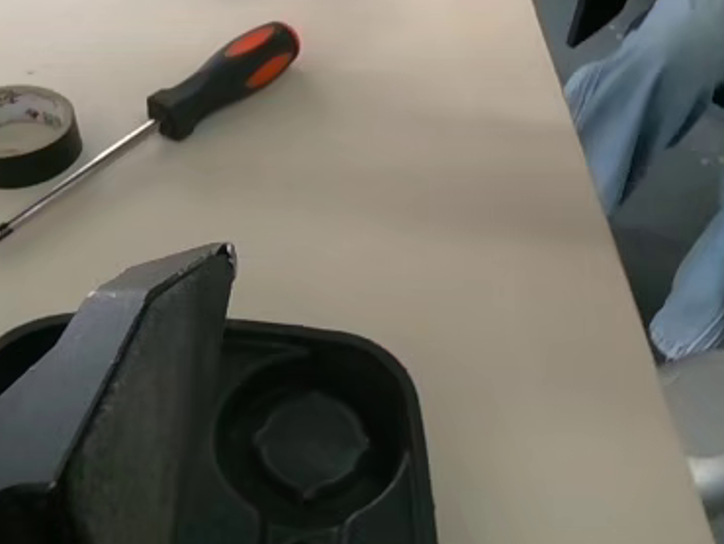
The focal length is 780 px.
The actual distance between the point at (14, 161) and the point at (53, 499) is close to 30.8 centimeters.
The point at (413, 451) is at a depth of 23.7 centimeters.
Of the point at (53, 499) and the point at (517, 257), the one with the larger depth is the point at (517, 257).
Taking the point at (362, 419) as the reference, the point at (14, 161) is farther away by 8.2 centimeters.
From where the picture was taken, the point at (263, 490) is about 23.6 centimeters away.
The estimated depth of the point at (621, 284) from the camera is 32.4 centimeters.
